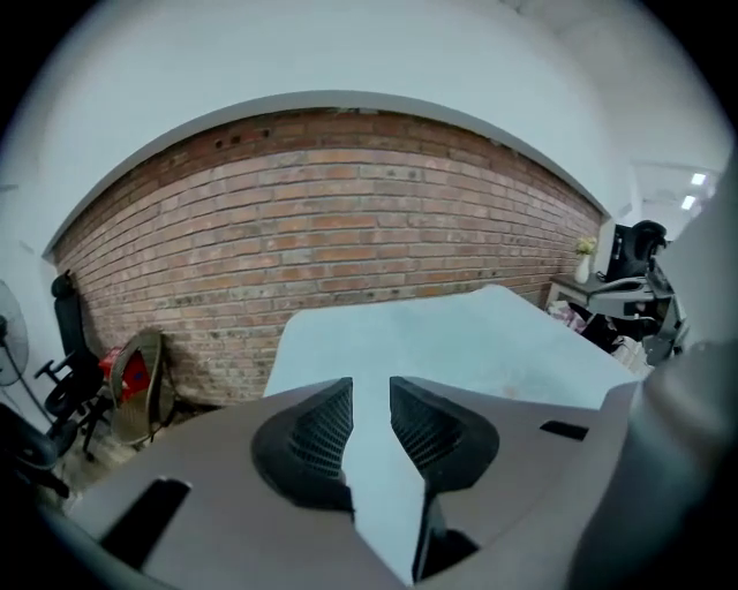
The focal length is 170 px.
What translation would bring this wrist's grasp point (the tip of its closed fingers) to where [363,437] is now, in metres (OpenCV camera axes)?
(-0.017, 0.149, 0.095)

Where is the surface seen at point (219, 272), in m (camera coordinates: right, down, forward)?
(-0.587, -0.084, 0.552)

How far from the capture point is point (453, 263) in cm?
73.3

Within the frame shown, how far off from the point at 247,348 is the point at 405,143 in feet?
3.526

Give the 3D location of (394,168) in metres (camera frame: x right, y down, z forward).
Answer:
(0.089, -0.459, 0.554)

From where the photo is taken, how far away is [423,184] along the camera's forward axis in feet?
1.943

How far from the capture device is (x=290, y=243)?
579 millimetres

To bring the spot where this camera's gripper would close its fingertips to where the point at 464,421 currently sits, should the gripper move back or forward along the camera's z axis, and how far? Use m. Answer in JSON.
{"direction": "back", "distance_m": 0.059}

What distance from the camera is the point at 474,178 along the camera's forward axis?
0.612 metres

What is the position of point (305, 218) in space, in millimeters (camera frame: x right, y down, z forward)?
(-229, -265, 560)

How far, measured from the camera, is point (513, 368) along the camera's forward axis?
0.292 meters

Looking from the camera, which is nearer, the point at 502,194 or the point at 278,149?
the point at 278,149

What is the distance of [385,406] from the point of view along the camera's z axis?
25.2cm

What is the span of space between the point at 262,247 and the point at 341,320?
0.403 meters

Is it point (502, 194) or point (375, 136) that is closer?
point (375, 136)

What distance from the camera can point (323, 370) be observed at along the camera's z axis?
0.323 meters

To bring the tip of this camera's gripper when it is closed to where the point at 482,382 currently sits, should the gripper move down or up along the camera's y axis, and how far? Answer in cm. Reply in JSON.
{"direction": "down", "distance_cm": 11.6}

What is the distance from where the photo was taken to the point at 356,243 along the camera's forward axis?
0.627 meters

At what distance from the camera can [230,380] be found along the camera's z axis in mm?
714

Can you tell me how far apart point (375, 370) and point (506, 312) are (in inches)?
18.21

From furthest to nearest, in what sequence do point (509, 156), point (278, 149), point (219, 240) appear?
point (509, 156) > point (219, 240) > point (278, 149)

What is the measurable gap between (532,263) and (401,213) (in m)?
0.923

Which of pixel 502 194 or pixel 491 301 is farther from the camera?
pixel 502 194

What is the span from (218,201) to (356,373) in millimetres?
735

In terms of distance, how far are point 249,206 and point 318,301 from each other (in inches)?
17.19

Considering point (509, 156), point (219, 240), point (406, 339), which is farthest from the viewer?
point (509, 156)

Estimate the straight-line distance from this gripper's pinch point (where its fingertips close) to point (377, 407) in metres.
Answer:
0.191
